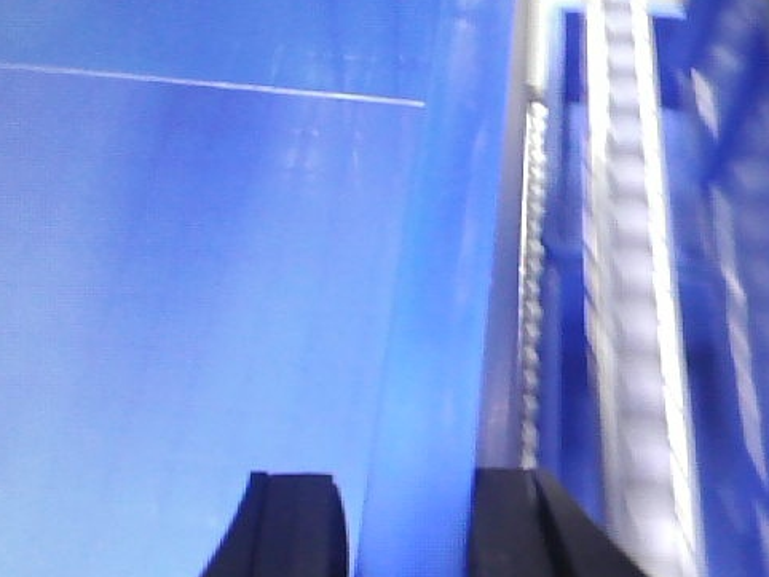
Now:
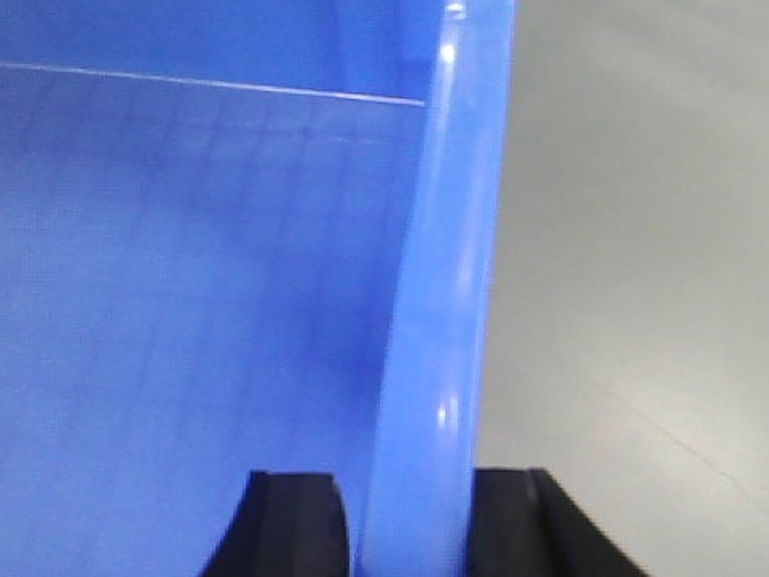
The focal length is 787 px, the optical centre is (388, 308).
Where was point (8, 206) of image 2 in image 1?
[7, 210]
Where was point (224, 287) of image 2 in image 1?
[223, 292]
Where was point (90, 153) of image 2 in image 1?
[89, 157]
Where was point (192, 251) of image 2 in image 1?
[191, 255]
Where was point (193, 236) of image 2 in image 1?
[193, 241]
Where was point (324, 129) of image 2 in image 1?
[325, 133]
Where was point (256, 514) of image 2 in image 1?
on the gripper
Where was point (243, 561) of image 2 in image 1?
on the gripper
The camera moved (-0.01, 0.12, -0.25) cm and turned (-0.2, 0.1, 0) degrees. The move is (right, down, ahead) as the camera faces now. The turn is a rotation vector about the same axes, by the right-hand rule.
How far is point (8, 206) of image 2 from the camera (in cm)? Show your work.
Same point in image 1: (7, 210)
Lens distortion: small
With the camera's turn undone = (7, 210) rotated by (0.2, -0.1, 0) degrees = (5, 207)
Disparity in x = 5 - 8 = -3 px, too small to triangulate
Depth ≈ 33.6 cm
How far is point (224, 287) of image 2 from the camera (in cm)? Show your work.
Same point in image 1: (223, 292)
Lens distortion: small
With the camera's turn undone = (223, 292) rotated by (0.2, -0.1, 0) degrees = (222, 289)
Disparity in x = 222 - 224 = -2 px, too small to triangulate
Depth ≈ 31.6 cm
